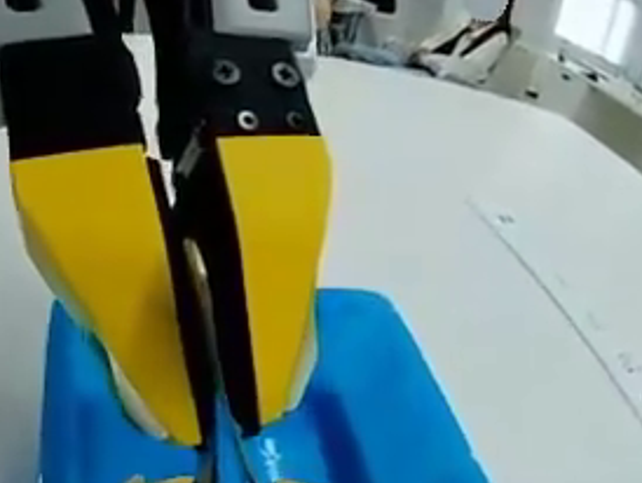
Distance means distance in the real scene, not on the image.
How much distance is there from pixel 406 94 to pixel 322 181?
64.8 cm

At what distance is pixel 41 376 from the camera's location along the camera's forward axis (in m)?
0.17

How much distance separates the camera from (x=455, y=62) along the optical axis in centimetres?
203.6

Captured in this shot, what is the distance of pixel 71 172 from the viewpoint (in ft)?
0.21

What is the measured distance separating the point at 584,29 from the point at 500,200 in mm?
5240

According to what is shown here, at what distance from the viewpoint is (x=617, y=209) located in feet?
1.84

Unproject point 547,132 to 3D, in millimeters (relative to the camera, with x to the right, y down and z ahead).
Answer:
(398, -188, 788)

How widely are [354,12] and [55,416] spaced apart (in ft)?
7.89

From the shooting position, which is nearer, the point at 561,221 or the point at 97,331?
the point at 97,331

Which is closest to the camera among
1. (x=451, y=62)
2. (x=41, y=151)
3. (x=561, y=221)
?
(x=41, y=151)

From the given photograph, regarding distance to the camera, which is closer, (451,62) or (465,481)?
(465,481)

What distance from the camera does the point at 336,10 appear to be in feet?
6.94

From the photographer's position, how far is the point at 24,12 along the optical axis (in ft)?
0.22

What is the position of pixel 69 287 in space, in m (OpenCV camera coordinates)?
(-0.036, 0.006, 0.064)

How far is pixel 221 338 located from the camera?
3.03 inches

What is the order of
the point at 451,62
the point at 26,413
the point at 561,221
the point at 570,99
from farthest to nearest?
the point at 570,99
the point at 451,62
the point at 561,221
the point at 26,413

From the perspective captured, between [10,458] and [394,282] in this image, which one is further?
[394,282]

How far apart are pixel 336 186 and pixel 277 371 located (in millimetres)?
311

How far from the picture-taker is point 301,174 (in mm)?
83

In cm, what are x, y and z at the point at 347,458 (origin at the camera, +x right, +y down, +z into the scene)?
(1.3, 8.4, 18.1)

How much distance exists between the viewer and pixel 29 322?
0.19m
